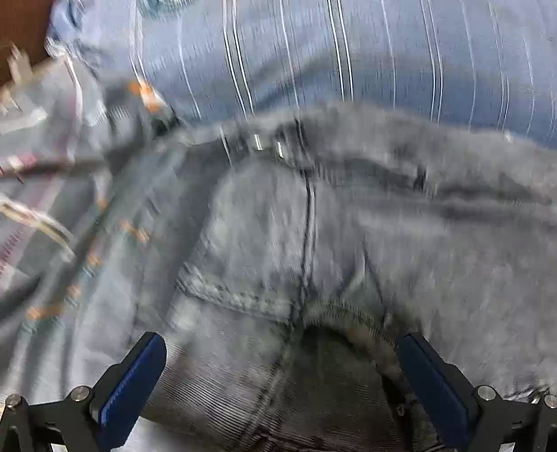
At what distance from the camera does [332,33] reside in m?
0.325

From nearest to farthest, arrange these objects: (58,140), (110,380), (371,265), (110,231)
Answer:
(110,380) → (371,265) → (110,231) → (58,140)

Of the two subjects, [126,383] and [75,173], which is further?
[75,173]

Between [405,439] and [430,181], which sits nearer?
[405,439]

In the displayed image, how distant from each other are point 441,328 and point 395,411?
4.7 centimetres

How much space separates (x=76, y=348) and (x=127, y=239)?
0.083m

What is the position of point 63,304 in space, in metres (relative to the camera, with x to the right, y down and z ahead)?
(-0.137, 0.045, 0.130)

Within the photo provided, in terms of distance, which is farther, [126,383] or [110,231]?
[110,231]

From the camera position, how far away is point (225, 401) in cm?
10.3

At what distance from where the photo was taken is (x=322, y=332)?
128mm

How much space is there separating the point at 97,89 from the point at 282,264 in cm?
35.5

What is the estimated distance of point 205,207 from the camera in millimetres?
194

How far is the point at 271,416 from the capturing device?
0.320 feet

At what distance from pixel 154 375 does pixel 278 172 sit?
166 millimetres

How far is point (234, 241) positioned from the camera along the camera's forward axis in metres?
0.167

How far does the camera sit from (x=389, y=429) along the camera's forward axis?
0.086 m

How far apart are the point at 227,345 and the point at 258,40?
393 millimetres

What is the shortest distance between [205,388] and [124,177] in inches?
8.11

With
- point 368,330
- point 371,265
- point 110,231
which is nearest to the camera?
point 368,330

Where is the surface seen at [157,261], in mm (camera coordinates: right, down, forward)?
(-76, 21, 160)

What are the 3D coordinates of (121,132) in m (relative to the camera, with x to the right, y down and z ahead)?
(-0.195, -0.122, 0.293)

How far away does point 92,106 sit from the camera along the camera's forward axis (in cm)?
26.8

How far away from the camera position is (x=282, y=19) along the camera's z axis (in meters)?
0.319
